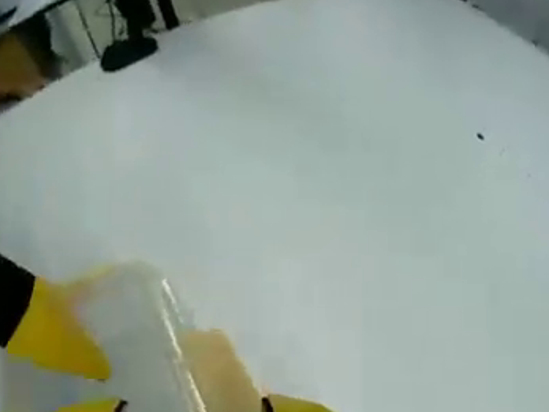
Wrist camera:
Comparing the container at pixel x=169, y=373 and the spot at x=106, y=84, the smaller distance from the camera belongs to the container at pixel x=169, y=373.
